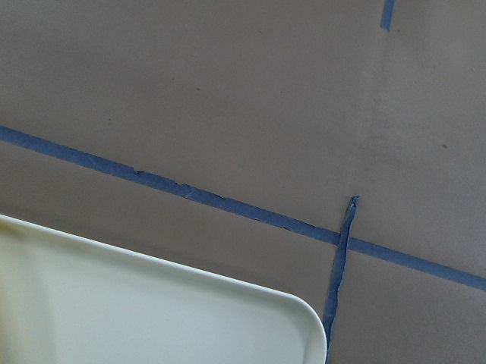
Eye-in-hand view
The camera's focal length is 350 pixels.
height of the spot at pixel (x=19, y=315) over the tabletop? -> 0.0 cm.
